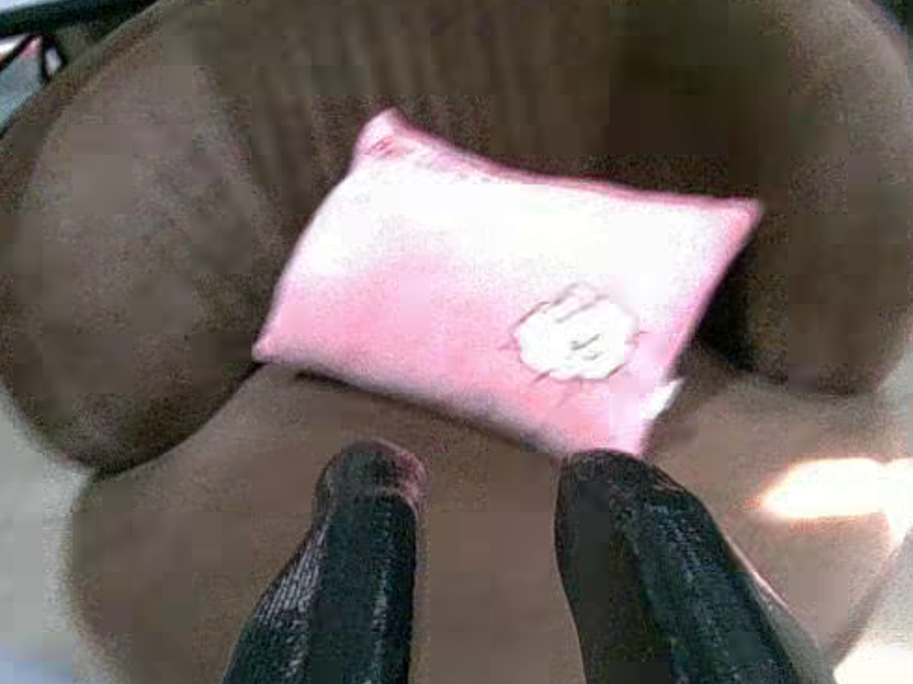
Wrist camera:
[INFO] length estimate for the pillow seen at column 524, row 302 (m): 0.359
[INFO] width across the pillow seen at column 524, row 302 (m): 0.226
